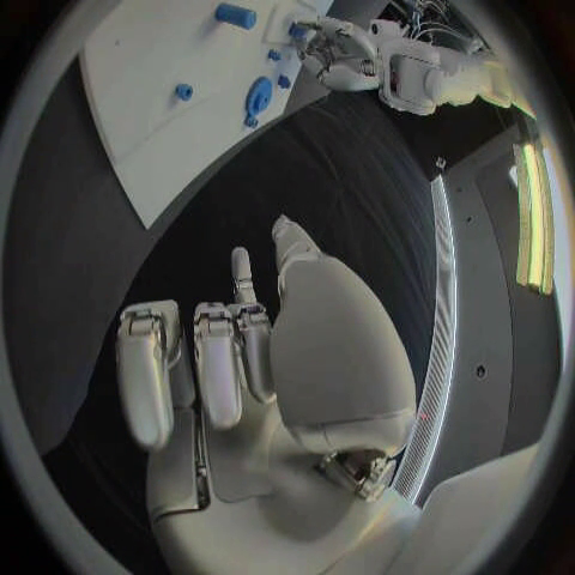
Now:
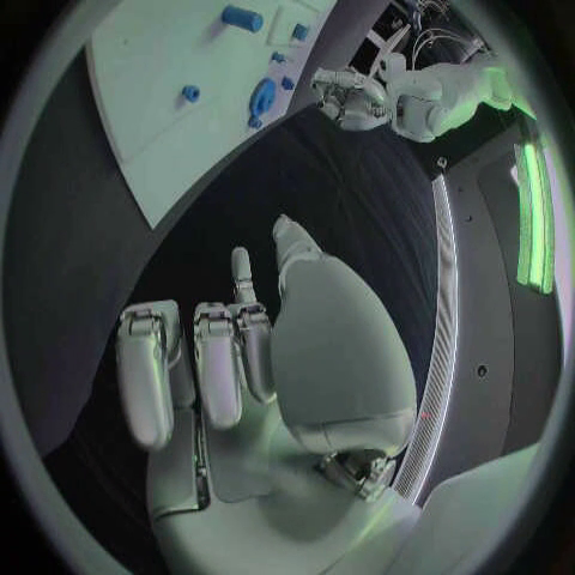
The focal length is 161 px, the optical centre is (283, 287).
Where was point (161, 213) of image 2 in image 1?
[156, 213]
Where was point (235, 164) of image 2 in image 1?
[232, 164]
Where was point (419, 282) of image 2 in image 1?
[418, 282]
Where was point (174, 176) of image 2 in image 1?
[169, 175]
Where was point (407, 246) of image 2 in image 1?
[406, 246]
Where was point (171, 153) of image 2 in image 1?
[166, 152]
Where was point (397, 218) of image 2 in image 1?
[395, 219]
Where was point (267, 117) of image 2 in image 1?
[264, 117]
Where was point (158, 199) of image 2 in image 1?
[153, 198]
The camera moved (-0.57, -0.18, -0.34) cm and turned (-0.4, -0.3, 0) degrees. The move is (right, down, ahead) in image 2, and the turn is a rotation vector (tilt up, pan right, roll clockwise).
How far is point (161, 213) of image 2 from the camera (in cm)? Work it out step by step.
Match in image 1: (156, 213)
Lens distortion: too large to triangulate
Depth by eye: about 18.4 cm
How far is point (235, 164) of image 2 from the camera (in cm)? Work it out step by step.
Match in image 1: (232, 164)
Lens distortion: too large to triangulate
Depth by eye: about 32.3 cm
